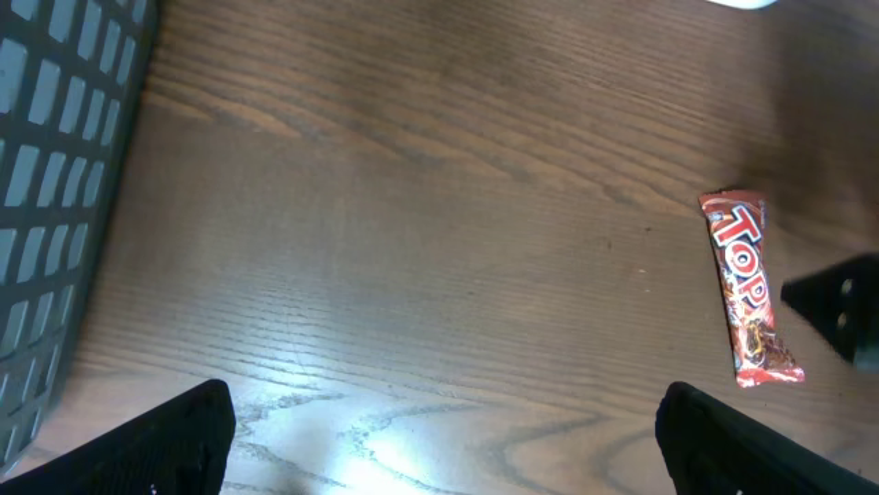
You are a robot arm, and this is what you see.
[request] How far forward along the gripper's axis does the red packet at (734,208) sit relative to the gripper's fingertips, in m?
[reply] 0.292 metres
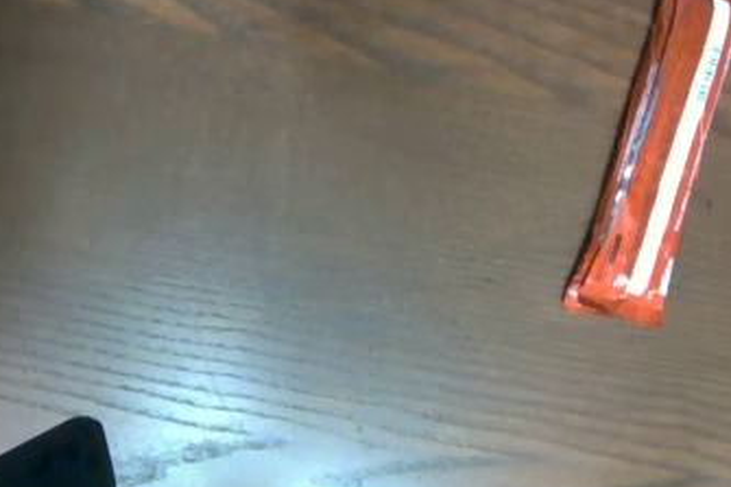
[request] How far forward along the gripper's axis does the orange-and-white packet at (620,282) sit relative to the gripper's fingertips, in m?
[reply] 0.227 metres
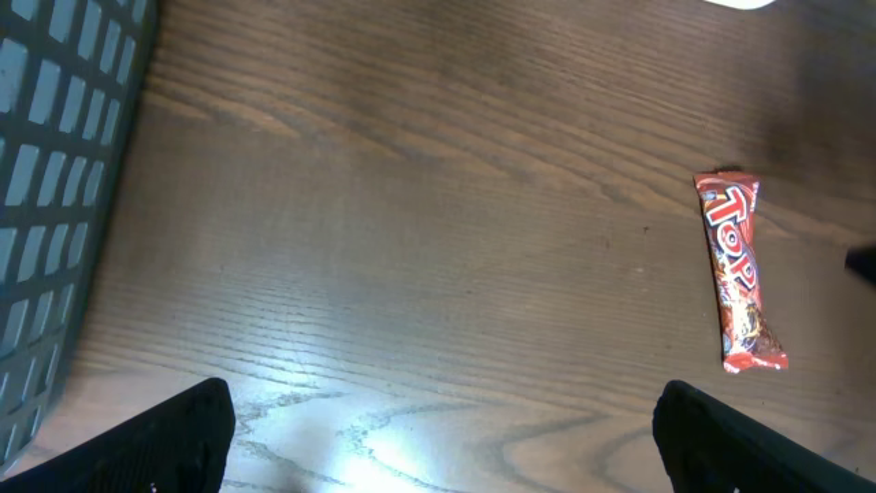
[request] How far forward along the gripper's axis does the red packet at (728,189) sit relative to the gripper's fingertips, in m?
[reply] 0.297 metres
